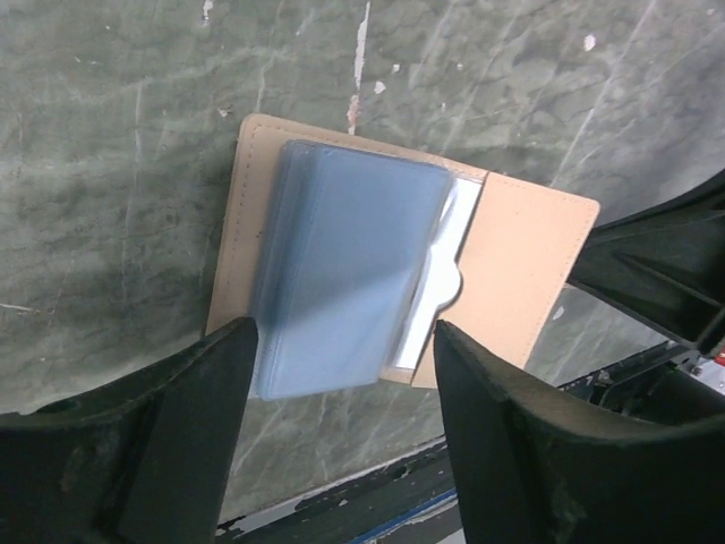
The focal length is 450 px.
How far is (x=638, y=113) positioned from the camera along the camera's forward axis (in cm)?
23.8

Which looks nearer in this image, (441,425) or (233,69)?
(233,69)

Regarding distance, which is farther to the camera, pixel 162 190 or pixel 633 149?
pixel 633 149

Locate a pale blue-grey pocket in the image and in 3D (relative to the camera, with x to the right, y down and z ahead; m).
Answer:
[346, 272], at (-0.005, -0.001, 0.156)

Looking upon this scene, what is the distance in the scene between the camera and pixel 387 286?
0.17 m

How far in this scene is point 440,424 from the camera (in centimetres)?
26.9

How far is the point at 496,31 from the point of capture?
0.17 m

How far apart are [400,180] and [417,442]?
176mm

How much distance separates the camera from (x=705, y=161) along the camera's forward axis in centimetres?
30.4

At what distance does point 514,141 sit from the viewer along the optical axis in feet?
0.65

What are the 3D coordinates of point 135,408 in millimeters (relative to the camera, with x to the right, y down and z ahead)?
(-37, 22, 72)

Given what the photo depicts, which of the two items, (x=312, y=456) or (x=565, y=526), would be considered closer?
(x=565, y=526)

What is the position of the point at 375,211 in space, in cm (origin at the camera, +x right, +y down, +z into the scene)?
(0.5, -2.1, 15.0)

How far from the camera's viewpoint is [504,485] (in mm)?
82

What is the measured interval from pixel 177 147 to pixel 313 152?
0.04m

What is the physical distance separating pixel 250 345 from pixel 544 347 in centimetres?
22.4

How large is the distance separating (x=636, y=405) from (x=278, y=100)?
0.43m

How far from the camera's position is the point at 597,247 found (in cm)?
21.7
